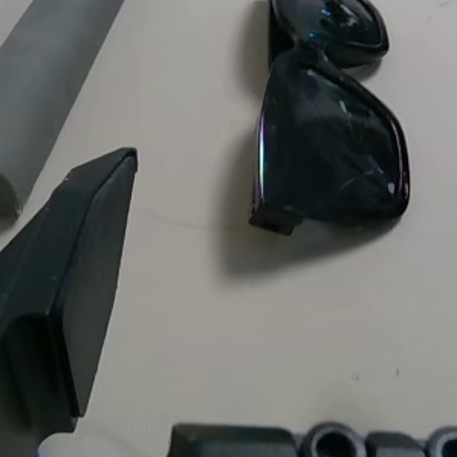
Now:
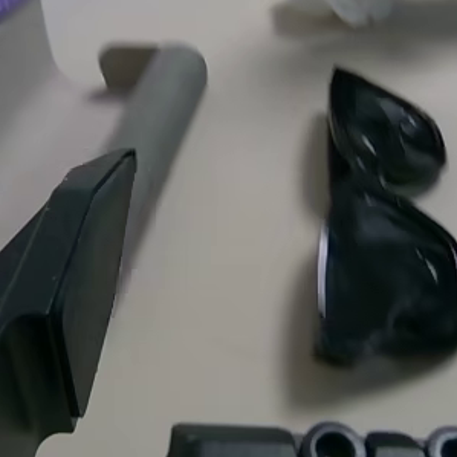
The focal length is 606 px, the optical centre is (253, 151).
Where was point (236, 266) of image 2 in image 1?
[169, 142]
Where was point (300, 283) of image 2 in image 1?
[237, 157]
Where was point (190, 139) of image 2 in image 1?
[121, 18]
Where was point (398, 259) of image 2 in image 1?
[339, 132]
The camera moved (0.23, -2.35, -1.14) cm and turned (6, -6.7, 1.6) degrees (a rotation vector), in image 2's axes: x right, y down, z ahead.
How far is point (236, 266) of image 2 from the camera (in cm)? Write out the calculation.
Same point in image 1: (169, 142)
Lens distortion: small
With the camera's turn undone = (169, 142) rotated by (-6, 6.7, -1.6) degrees = (241, 207)
Parallax in y = 207 - 266 = -59 px
Pixels from centre = 207 - 151 = 56 px
Depth = (focal length · move down - pixels from centre · move ahead) / parallax = (606 · (-2.35) - 56 · (-1.14)) / (-59) = (-1424.1 - (-63.84)) / (-59) = -1360.26 / (-59) = 23.1 cm
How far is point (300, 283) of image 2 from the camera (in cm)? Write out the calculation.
Same point in image 1: (237, 157)
Lens distortion: small
With the camera's turn undone = (237, 157) rotated by (-6, 6.7, -1.6) degrees = (309, 220)
Parallax in y = 220 - 283 = -63 px
Pixels from centre = 220 - 151 = 69 px
Depth = (focal length · move down - pixels from centre · move ahead) / parallax = (606 · (-2.35) - 69 · (-1.14)) / (-63) = (-1424.1 - (-78.66)) / (-63) = -1345.44 / (-63) = 21.4 cm
